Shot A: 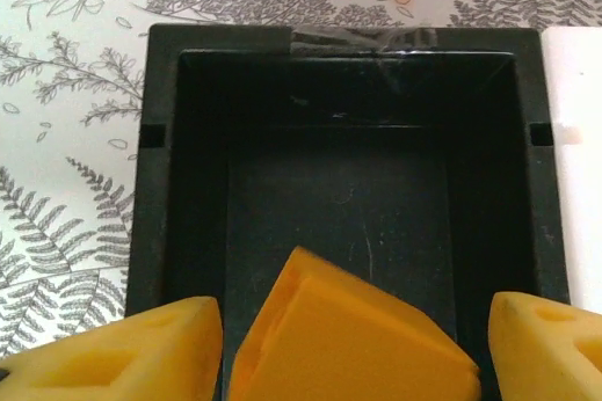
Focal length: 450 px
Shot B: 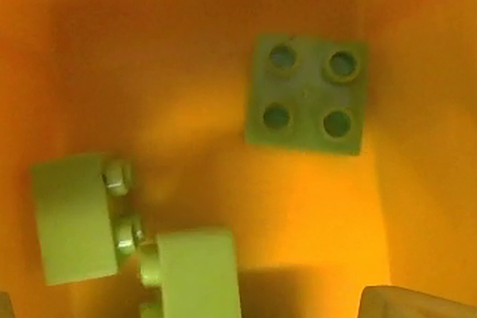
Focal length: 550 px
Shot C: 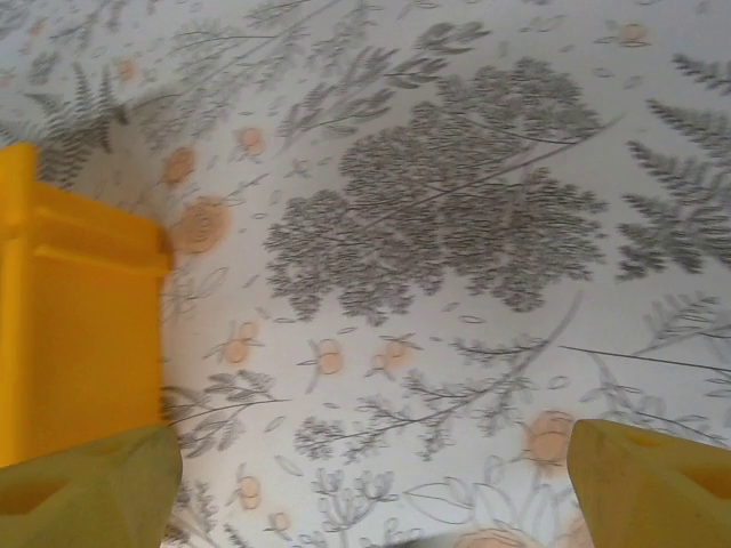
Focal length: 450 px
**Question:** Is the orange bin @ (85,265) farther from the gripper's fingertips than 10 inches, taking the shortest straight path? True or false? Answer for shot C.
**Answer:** false

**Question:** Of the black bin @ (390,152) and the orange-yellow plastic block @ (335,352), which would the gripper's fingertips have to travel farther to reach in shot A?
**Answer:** the black bin

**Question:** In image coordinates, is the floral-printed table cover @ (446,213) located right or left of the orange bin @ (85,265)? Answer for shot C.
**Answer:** right

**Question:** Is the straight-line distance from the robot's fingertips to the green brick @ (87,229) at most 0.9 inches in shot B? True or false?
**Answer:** false

